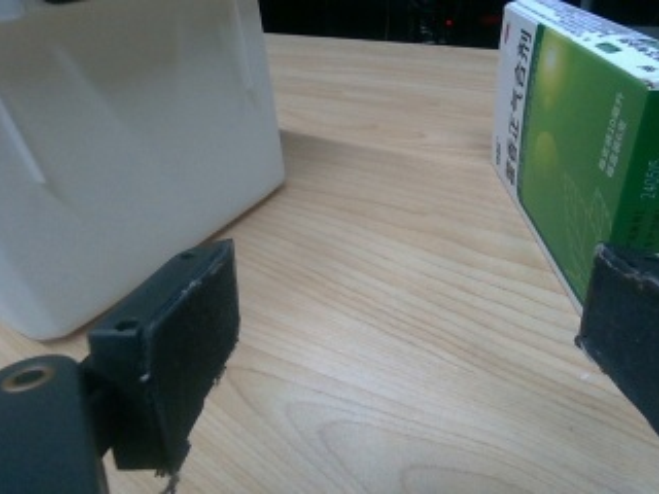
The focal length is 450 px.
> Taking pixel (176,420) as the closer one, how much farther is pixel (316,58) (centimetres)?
46cm.
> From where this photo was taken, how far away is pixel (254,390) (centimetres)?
Looks like 16cm.
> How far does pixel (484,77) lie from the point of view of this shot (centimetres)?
Its depth is about 42cm.
